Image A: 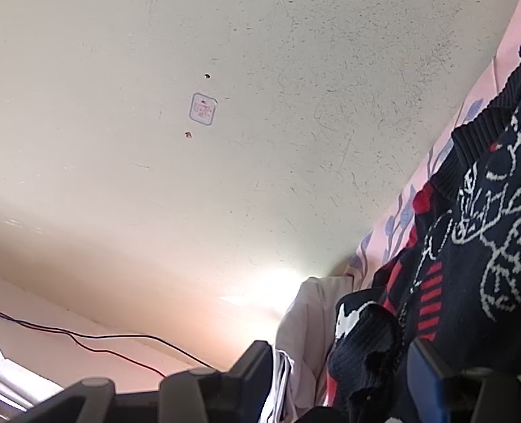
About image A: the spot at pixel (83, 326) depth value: 33.5 inches.
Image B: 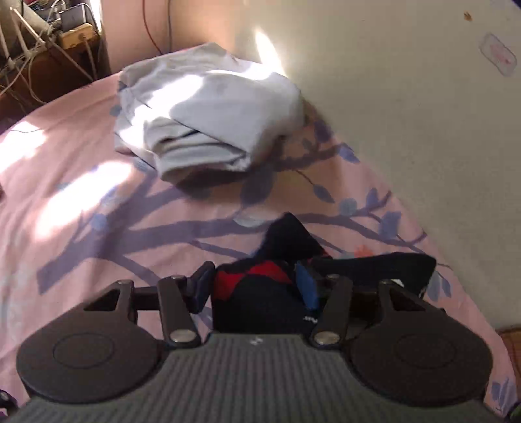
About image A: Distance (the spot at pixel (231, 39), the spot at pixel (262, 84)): 1.9 inches.
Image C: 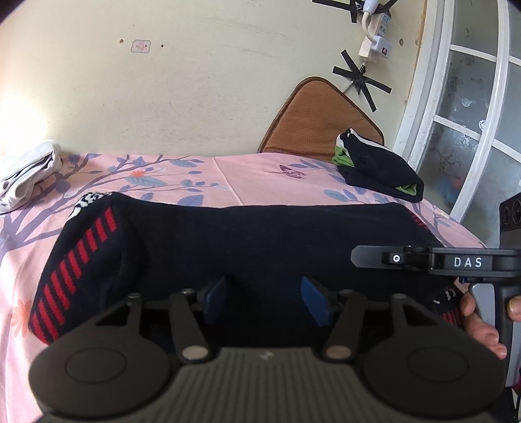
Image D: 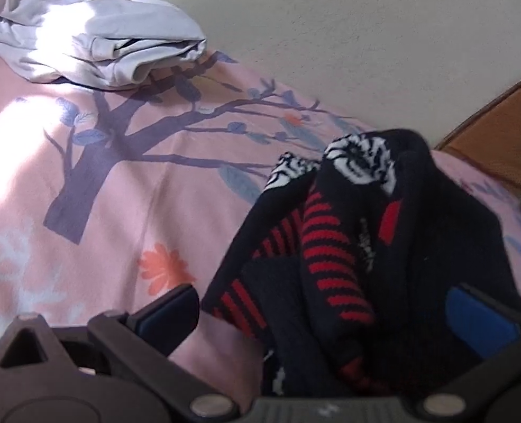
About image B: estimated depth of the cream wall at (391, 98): 8.5 inches.
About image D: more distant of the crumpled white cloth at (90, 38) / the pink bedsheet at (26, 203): The crumpled white cloth.
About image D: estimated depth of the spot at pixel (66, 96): 10.7 inches.
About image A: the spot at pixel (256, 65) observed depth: 15.6 inches.
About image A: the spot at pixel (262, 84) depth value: 16.1 inches.
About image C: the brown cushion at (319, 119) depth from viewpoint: 20.4 inches.
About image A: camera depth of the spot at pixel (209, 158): 19.4 inches.
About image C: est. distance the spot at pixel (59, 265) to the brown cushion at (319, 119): 21.7 inches.
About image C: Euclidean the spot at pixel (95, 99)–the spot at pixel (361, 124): 24.5 inches.
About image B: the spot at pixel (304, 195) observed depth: 9.8 inches.
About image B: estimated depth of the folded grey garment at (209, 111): 9.0 inches.
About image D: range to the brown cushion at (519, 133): 20.8 inches.
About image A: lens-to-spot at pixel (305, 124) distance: 16.7 inches.
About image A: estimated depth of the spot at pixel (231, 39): 15.3 inches.
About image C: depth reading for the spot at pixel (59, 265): 4.1 inches.
